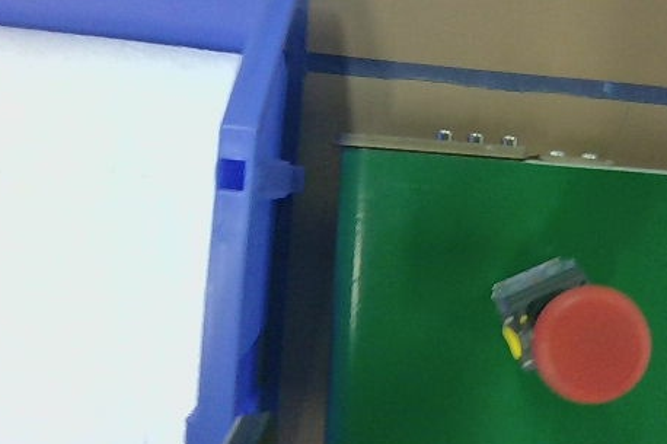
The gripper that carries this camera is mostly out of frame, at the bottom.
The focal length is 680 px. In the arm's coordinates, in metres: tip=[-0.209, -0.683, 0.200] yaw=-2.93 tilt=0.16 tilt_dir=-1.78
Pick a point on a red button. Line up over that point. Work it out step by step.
Red button: pixel (590, 345)
Spot straight below the gripper: (437, 333)
Offset right in the image ≈ 0.051 m
Offset up in the image ≈ 0.003 m
Image right, in the arm's axes = (cos(yaw), sin(yaw)) = (cos(-2.93), sin(-2.93)) = (-0.978, -0.210)
Image up, in the arm's axes = (-sin(yaw), cos(yaw)) = (0.210, -0.978)
Move = offset right * image right + offset up * image up = 0.051 * (-0.978, -0.210) + 0.003 * (0.210, -0.978) = (-0.049, -0.014) m
Goal = tip + move = (-0.209, -0.683) + (-0.049, -0.014) = (-0.258, -0.697) m
Length of the move = sqrt((-0.049)^2 + (-0.014)^2) = 0.051 m
Lined up before moving (within 0.02 m)? 0.051 >= 0.02, so no
